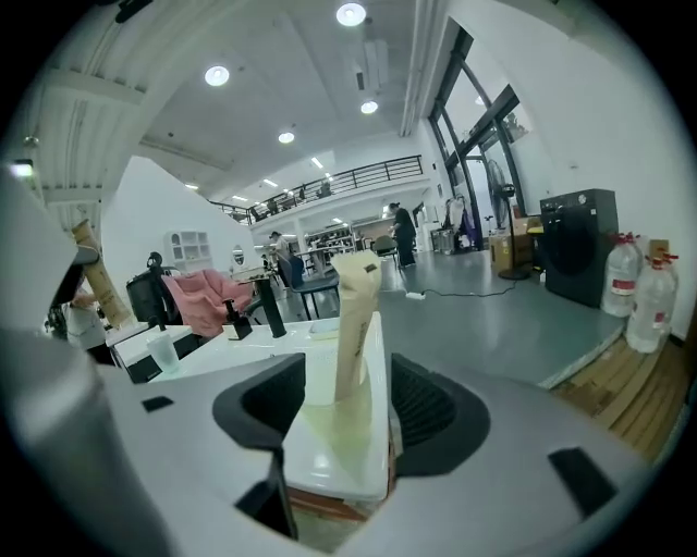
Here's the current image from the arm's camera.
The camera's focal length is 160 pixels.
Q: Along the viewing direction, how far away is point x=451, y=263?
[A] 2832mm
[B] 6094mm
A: A
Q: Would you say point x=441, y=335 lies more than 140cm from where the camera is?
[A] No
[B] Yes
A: A
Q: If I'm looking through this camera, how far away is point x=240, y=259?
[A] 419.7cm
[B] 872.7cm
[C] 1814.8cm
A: A
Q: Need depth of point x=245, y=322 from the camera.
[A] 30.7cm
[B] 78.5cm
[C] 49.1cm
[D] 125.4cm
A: C
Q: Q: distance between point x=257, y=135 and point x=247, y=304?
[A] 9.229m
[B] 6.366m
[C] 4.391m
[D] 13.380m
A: B
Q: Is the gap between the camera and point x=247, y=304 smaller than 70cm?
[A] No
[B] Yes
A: A
